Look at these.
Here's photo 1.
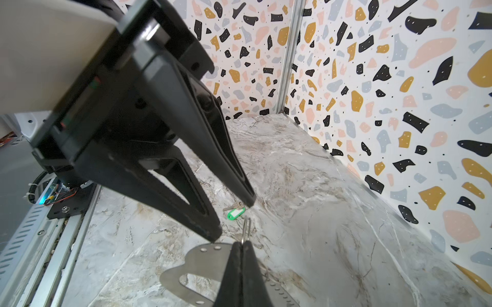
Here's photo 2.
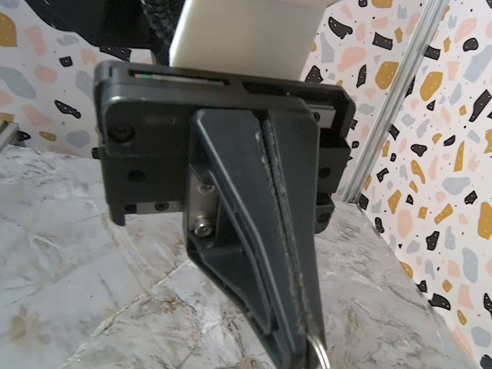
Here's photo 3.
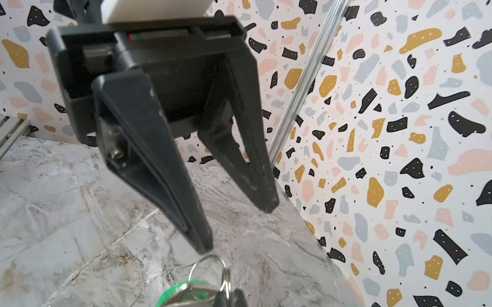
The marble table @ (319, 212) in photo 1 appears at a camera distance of 17.2 inches.
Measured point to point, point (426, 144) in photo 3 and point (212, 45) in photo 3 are 21.0 inches apart.
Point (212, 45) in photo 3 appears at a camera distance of 5.1 inches.
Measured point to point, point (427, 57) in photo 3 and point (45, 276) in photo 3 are 30.3 inches apart.
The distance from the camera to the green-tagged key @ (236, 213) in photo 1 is 16.5 inches.
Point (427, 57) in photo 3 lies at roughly 21.3 inches from the camera.
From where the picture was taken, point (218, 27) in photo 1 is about 25.9 inches away.
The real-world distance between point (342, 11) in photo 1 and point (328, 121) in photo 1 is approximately 12.8 inches.
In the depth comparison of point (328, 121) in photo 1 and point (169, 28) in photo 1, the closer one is point (169, 28) in photo 1.
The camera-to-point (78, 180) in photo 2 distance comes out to 25.8 inches.
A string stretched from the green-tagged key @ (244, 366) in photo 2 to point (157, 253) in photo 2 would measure 8.4 inches.
